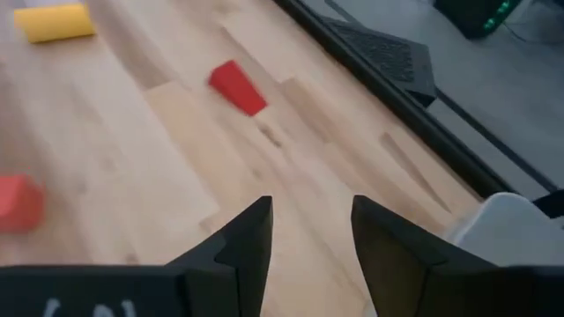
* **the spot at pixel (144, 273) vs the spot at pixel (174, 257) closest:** The spot at pixel (144, 273)
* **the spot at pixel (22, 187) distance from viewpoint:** 192 millimetres
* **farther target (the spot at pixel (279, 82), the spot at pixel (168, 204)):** The spot at pixel (279, 82)
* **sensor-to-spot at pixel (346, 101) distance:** 330 millimetres
